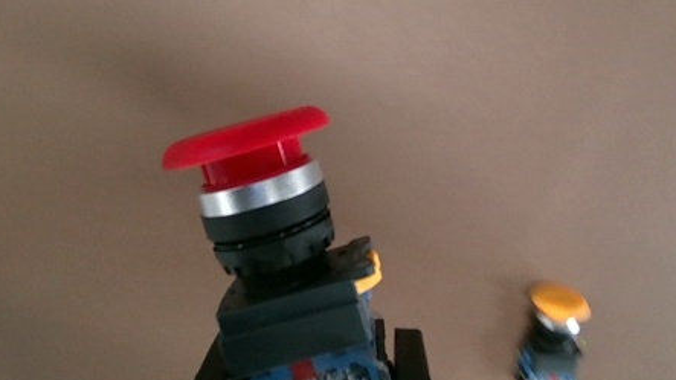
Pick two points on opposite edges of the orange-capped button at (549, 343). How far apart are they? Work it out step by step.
Real size ≈ 4.1 cm
Endpoints: (521, 339), (580, 349)
Size in pixels = sqrt((580 - 521)^2 + (349 - 339)^2) = 60 px
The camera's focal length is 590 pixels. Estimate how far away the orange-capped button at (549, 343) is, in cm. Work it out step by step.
Distance from the camera = focal length * real size / size in pixels = 590 * 4.1 / 60 = 40.3 cm
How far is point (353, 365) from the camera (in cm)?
13.2
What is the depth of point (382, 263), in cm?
41.6
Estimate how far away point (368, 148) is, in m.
0.40
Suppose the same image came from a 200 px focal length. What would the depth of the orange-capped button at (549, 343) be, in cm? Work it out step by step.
Distance from the camera = focal length * real size / size in pixels = 200 * 4.1 / 60 = 13.7 cm
